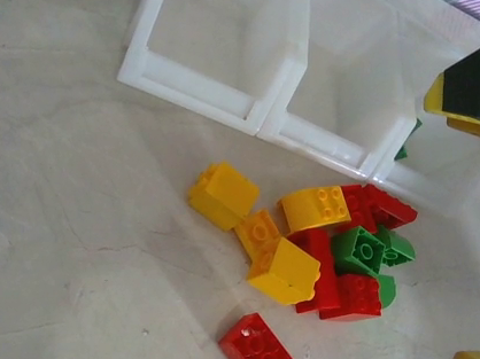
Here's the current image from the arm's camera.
Q: With x counting up from the image's left edge, would assigning the green brick near (356,248)'s x to the yellow brick near (224,196) by mistake give an x that is too small or too large? Return JSON.
A: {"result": "too large"}
Q: Suppose the green brick near (356,248) is dragged straight away from the yellow brick near (224,196). Which way does it move in the camera's view, right or left? Return JSON.
A: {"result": "right"}
